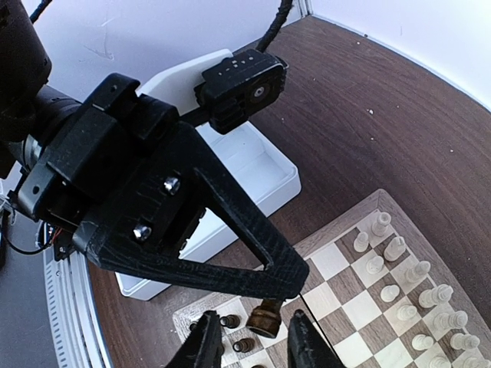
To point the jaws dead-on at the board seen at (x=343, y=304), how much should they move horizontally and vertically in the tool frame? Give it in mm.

89 mm to the right; 112 mm down

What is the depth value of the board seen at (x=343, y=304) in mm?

223 mm

